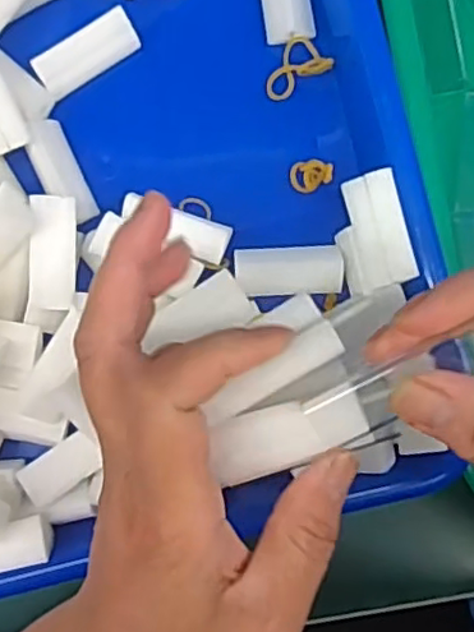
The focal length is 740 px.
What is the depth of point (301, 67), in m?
0.320
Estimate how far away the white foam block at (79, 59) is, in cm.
32.1
